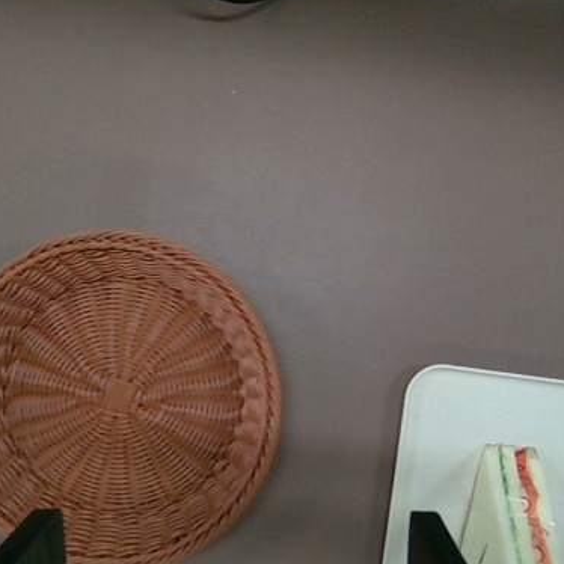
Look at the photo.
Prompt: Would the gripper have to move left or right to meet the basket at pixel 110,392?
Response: left

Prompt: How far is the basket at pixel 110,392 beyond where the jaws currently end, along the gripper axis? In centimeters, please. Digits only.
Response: 36.9

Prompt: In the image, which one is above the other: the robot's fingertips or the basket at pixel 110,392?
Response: the basket at pixel 110,392

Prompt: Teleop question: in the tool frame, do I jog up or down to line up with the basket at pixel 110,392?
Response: down

